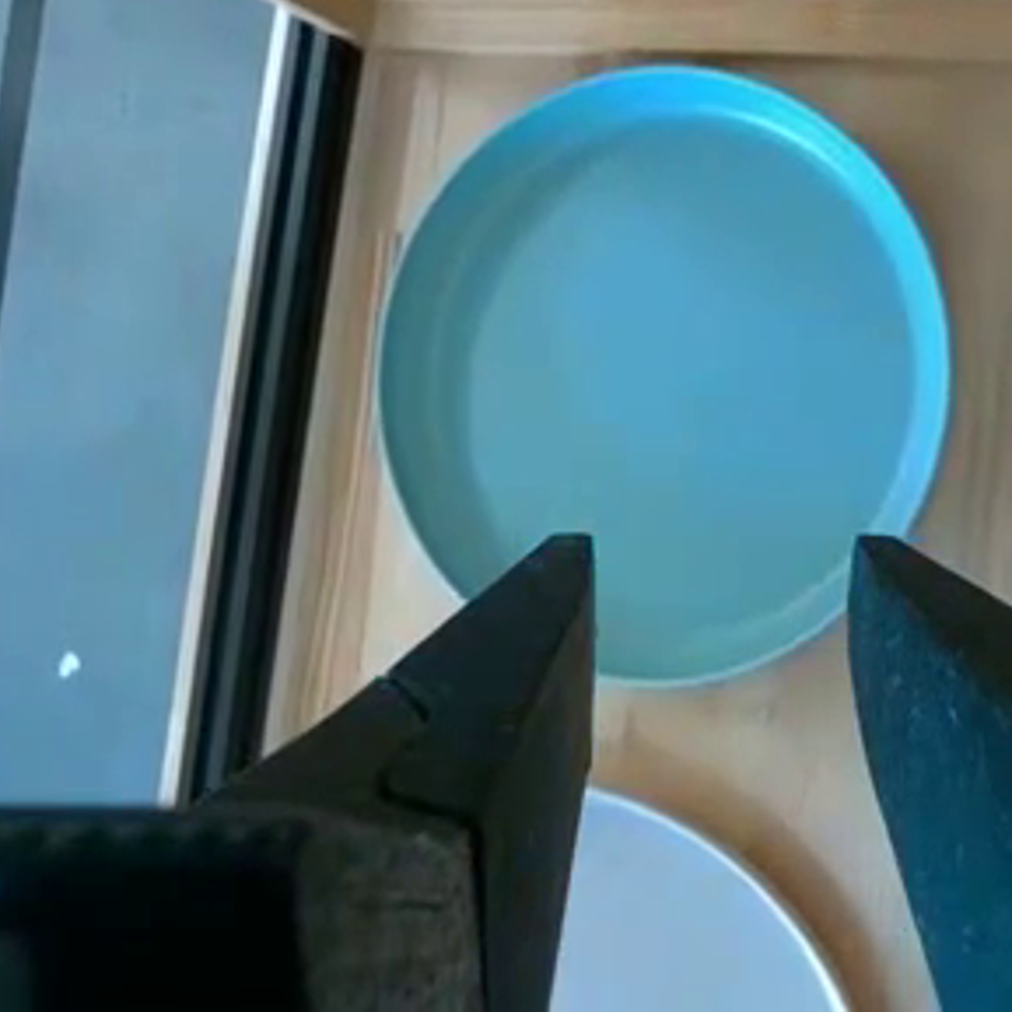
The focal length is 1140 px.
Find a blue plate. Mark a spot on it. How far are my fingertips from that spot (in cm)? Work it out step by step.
Where the fingertips would meet: pixel (739, 590), depth ≈ 11.0 cm
Blue plate: pixel (663, 341), depth ≈ 36.0 cm
Forward = object depth - fingertip depth = 36.0 - 11.0 = 25.0 cm
Right of the fingertips ≈ -0.1 cm
Down from the fingertips ≈ -3.5 cm
Distance = √(forward² + right² + down²) = √(25.0² + (-0.1)² + (-3.5)²) = 25.2 cm
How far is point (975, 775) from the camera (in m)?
0.08
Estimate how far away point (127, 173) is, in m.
1.64
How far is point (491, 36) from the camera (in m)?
0.39
